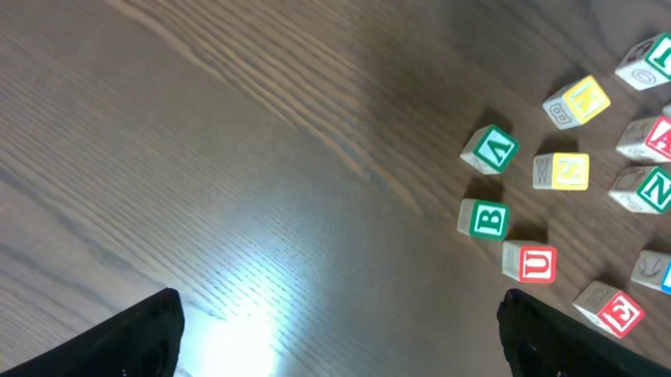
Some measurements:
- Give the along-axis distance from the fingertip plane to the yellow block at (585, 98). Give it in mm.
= 213
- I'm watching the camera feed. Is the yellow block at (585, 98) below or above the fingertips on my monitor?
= above
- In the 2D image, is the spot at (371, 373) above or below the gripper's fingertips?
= below
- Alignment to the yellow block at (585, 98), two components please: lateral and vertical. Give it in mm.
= right 205 and up 17
